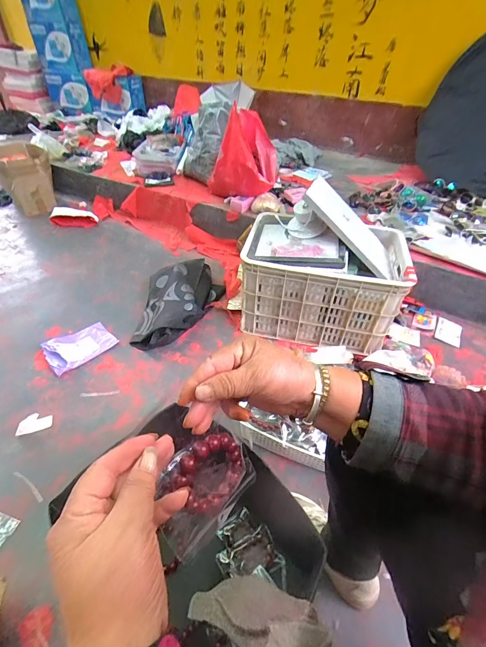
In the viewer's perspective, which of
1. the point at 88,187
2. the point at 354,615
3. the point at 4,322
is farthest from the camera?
the point at 88,187

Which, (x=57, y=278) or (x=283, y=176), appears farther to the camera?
(x=283, y=176)

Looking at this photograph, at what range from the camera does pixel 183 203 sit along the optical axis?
1.63 m

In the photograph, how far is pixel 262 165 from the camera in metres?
1.43

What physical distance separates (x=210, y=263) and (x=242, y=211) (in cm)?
29.4

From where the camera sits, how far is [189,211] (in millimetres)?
1633

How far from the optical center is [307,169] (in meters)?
1.93

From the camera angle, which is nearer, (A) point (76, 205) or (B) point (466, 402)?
(B) point (466, 402)

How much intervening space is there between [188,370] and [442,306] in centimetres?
97.2

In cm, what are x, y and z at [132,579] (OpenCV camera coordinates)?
(-5.8, 13.5, 16.9)

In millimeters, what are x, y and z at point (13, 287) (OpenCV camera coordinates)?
(-951, -148, 1329)

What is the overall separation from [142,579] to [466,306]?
134.3 centimetres

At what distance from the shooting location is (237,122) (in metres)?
1.39

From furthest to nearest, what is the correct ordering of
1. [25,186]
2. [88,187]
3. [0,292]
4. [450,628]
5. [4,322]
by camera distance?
[88,187]
[25,186]
[0,292]
[4,322]
[450,628]

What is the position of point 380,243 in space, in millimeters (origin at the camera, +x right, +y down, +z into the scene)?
(469, -273, 1094)

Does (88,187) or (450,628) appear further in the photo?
(88,187)

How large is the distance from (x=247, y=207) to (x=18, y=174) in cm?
129.3

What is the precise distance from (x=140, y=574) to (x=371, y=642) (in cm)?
64.0

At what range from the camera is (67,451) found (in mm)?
812

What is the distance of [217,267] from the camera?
1.43 meters

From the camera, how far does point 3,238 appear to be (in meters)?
1.66

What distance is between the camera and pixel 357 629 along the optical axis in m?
0.58

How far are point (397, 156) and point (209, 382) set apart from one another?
2.23 m
